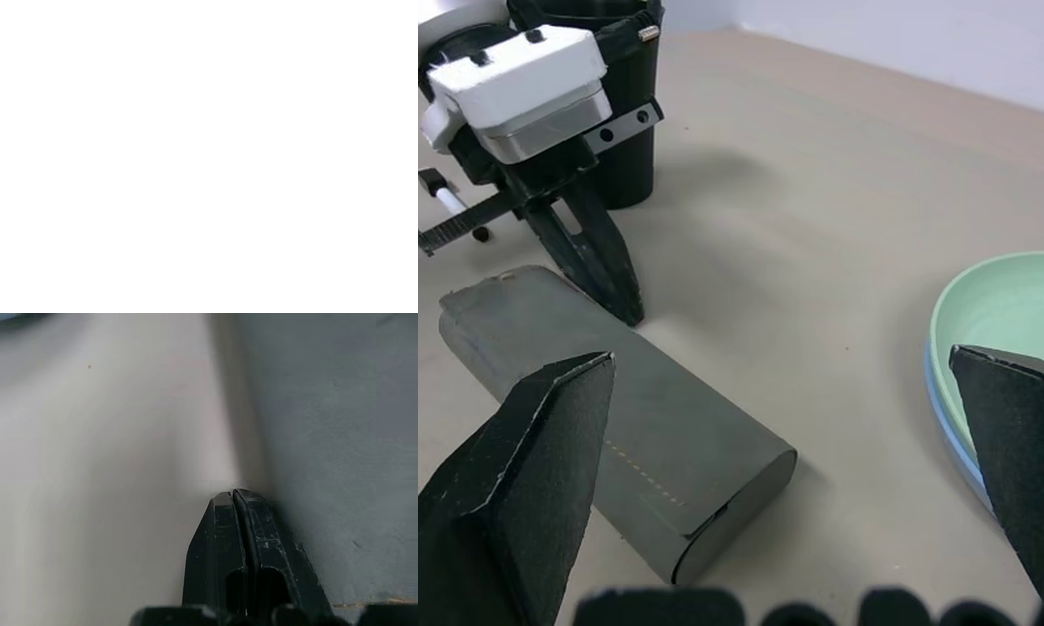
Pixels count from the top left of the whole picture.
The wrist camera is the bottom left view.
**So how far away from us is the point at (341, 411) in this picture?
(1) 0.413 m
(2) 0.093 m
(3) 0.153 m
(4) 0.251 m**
2

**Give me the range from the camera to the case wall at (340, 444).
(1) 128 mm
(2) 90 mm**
2

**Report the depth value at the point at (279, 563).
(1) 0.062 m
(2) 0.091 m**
1

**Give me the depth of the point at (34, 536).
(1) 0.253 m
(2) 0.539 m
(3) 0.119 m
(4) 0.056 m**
3

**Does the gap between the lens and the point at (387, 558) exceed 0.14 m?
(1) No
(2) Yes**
1

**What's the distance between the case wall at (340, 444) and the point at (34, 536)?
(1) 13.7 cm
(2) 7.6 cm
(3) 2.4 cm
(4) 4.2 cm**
1

